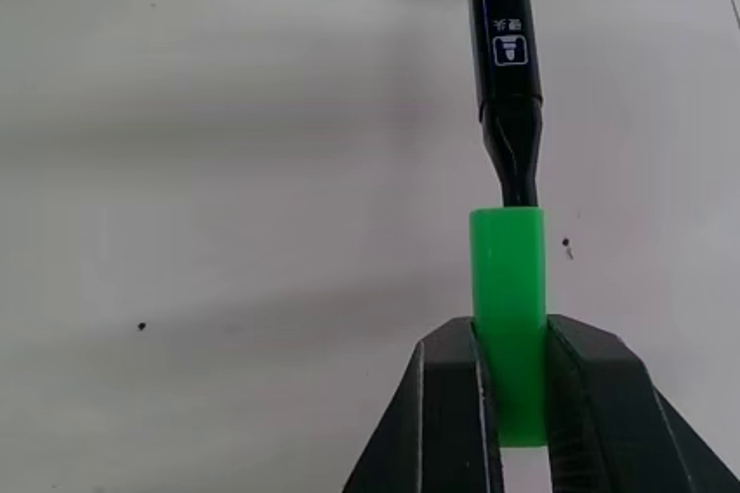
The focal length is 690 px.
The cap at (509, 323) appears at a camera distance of 10 centimeters.
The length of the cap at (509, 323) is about 3 centimeters.
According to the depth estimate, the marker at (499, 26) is 12 centimeters from the camera.
